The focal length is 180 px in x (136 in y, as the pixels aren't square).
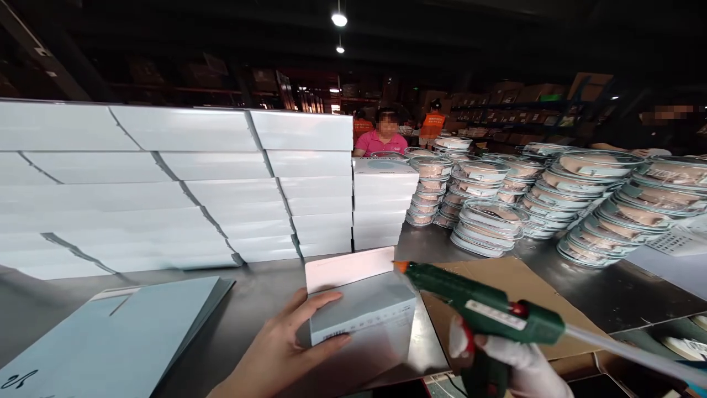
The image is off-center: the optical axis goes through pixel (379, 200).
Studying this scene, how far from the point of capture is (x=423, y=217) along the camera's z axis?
25.94 inches

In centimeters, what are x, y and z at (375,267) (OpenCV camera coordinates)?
(-0.7, 14.0, 27.6)

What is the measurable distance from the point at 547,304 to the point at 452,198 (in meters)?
0.42

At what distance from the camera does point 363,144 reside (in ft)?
4.59

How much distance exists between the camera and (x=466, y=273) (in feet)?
1.55

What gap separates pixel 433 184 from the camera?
56.1 centimetres

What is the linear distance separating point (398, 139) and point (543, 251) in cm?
127.7

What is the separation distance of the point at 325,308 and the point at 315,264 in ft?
0.23

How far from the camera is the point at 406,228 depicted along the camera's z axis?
27.37 inches

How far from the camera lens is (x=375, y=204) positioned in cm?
41.9

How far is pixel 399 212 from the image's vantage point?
1.501ft

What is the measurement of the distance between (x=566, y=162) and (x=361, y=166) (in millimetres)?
543

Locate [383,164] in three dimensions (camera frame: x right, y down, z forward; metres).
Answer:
(0.010, -0.111, 0.411)

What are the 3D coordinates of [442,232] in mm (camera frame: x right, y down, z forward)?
(241, 164, 672)

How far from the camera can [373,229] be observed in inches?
19.50

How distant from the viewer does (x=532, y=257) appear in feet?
2.17
